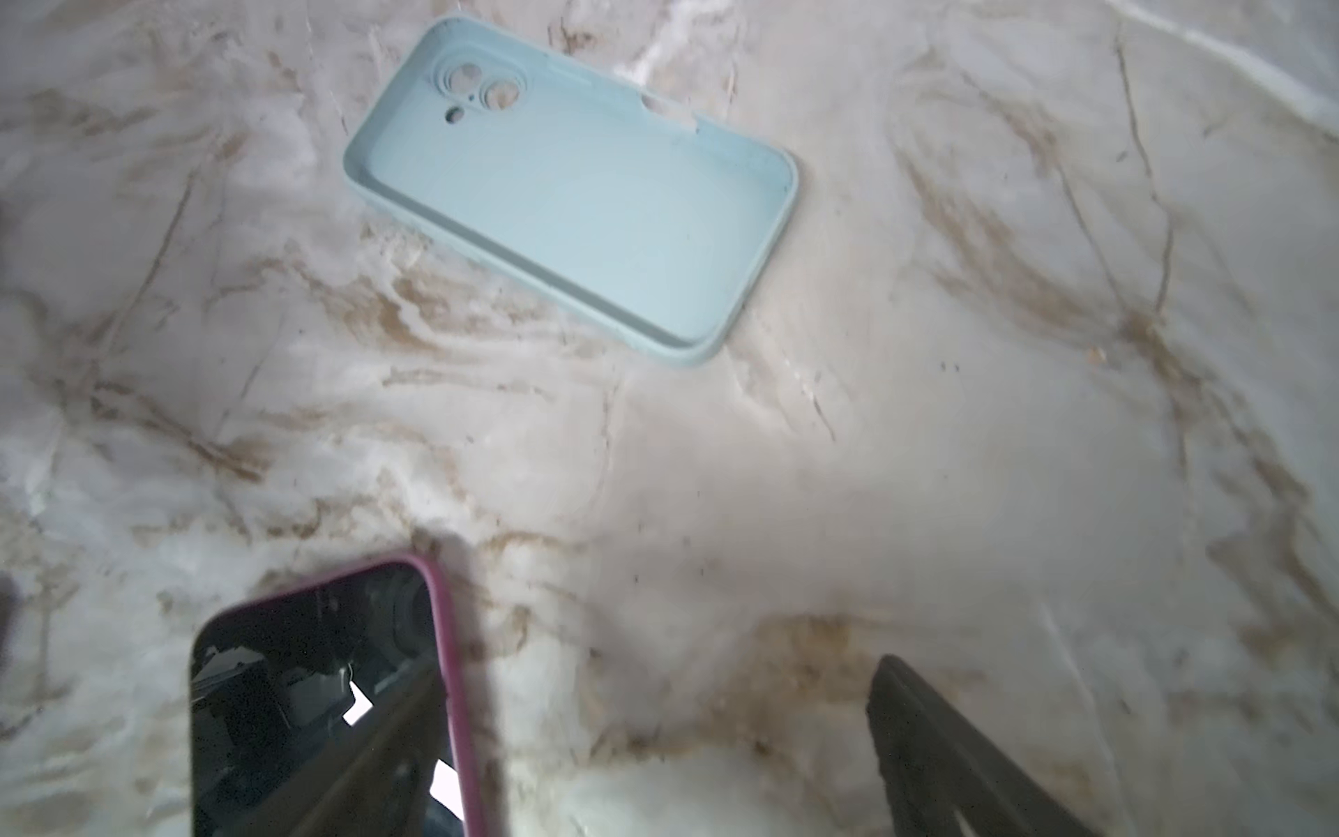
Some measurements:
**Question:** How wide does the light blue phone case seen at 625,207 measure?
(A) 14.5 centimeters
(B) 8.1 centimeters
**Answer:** (B)

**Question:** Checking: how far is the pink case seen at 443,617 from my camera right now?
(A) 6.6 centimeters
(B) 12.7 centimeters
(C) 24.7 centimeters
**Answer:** (B)

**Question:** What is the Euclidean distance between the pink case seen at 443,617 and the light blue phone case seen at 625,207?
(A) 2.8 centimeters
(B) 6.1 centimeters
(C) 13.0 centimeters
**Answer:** (C)

